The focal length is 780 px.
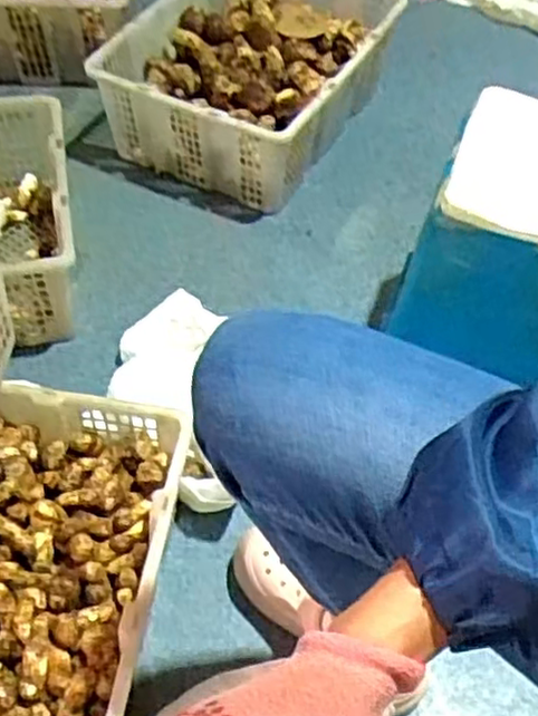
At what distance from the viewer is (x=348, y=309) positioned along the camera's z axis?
1.14 m

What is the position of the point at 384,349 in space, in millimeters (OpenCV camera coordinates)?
(67, -4, 452)

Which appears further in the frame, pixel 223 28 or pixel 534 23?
pixel 534 23

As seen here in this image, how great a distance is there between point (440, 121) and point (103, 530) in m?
0.96

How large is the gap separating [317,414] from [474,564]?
4.99 inches

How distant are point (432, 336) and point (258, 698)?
641 mm

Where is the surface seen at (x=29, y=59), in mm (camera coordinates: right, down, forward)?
(-405, -502, 1416)

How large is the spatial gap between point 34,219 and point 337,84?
493mm

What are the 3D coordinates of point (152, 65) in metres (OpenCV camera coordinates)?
(-0.180, -0.452, 1.290)

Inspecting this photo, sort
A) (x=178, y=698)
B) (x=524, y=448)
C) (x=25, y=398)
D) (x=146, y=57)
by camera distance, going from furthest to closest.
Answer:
(x=146, y=57) > (x=25, y=398) > (x=178, y=698) > (x=524, y=448)

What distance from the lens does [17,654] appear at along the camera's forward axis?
27.33 inches

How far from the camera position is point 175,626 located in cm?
82.8

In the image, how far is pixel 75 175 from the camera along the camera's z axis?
4.172 ft

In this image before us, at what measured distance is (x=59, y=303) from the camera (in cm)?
108.0

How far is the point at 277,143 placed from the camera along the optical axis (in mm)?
1173

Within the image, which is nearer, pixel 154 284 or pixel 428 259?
pixel 428 259

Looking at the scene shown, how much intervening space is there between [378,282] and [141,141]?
17.25 inches

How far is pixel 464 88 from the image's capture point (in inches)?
56.54

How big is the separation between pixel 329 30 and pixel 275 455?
1.10 m

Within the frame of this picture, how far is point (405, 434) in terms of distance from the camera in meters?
0.42

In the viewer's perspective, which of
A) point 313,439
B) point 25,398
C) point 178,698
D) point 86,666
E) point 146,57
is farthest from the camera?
point 146,57

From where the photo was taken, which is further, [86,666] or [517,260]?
[517,260]

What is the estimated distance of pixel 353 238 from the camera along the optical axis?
4.018 feet
